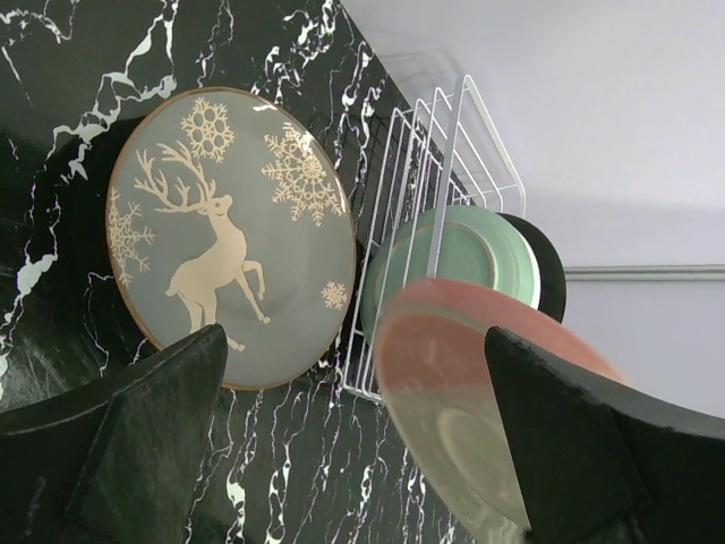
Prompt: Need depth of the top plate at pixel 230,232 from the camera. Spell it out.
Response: three hundred fifteen millimetres

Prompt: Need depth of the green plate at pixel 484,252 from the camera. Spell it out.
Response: four hundred thirty-five millimetres

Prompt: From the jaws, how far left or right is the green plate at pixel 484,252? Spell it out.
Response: right one hundred nineteen millimetres

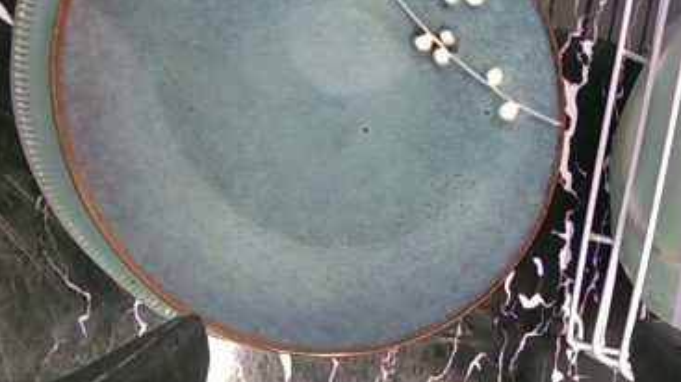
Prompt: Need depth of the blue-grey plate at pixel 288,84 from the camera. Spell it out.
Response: three hundred one millimetres

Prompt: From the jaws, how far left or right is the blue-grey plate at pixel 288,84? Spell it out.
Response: left fifty-nine millimetres

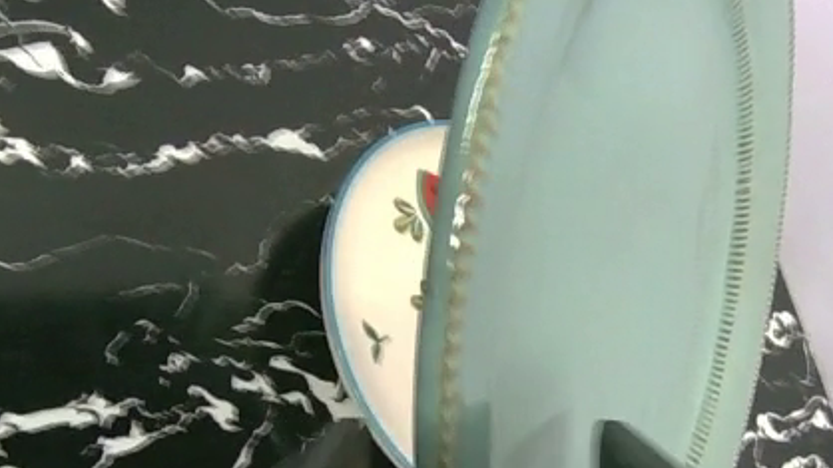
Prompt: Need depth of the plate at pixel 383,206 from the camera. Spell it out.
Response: three hundred fifty-nine millimetres

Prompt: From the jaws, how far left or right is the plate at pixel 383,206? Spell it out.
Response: left forty-five millimetres

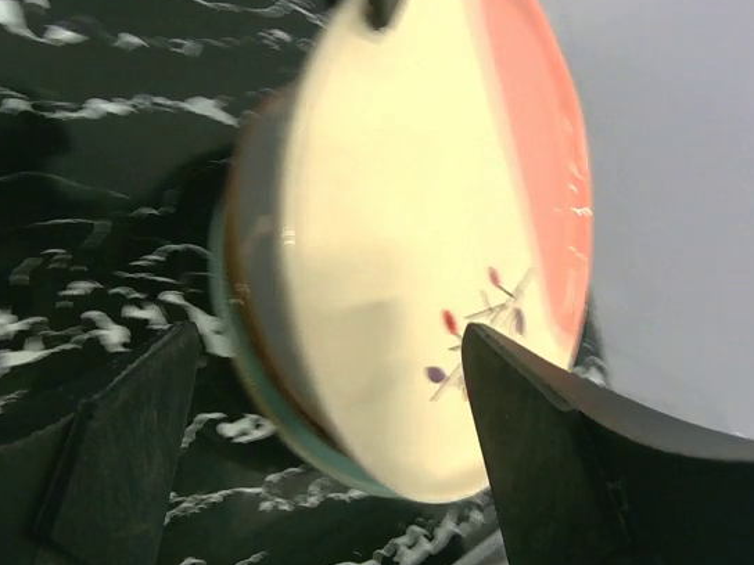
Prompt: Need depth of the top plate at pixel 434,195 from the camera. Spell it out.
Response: one hundred ninety-seven millimetres

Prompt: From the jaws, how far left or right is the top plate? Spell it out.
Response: right thirty-eight millimetres

